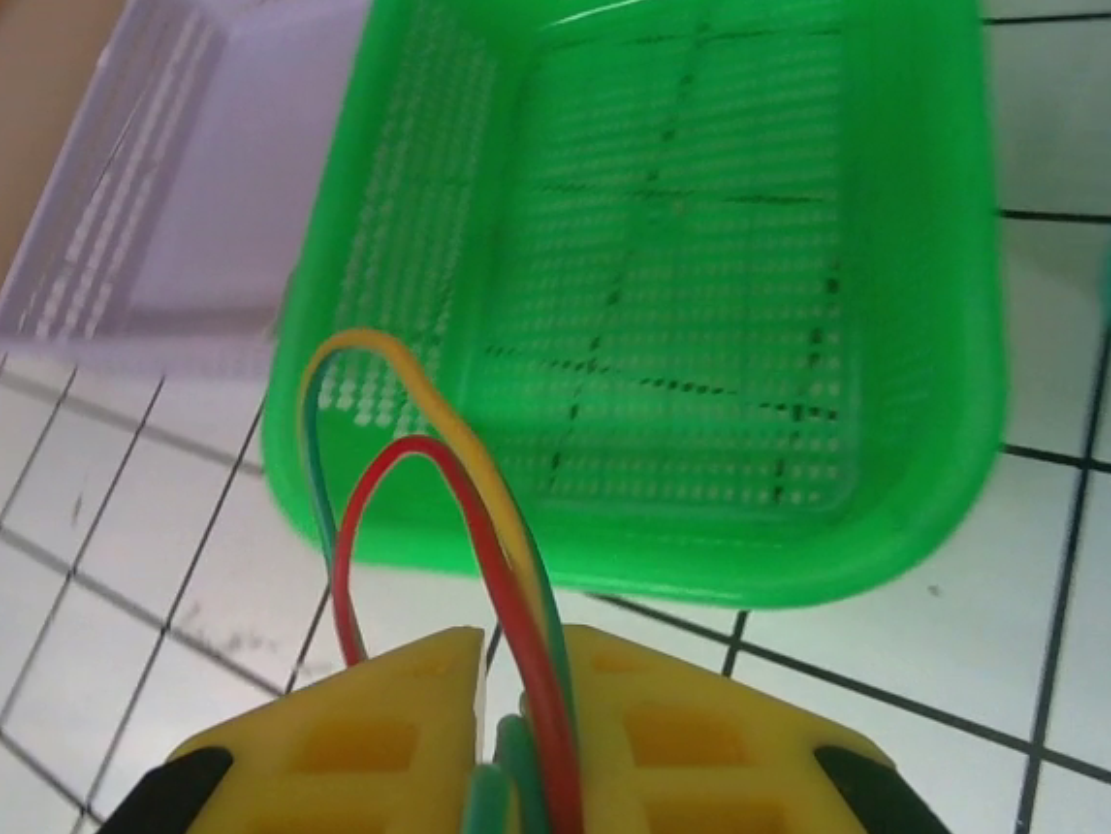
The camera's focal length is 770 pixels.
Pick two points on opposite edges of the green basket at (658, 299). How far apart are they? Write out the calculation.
Real size ≈ 26.5 cm
Edge pixels: (299, 260), (997, 260)
Apparent size = 997 - 299 = 698 px
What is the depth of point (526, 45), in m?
0.460
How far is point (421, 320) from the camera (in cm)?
38.7
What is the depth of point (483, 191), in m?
0.430
